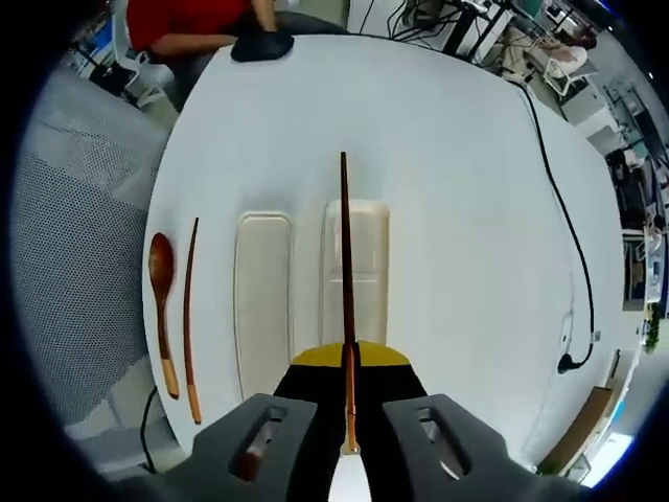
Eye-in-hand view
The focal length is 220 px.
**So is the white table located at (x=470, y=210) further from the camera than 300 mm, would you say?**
no

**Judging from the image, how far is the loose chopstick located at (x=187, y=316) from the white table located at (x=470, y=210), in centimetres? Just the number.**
31.3

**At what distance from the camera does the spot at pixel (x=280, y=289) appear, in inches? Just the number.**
7.2

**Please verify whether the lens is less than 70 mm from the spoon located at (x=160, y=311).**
no

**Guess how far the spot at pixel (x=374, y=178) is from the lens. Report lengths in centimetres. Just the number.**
20.4

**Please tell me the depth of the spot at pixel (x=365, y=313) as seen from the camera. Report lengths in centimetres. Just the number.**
18.1

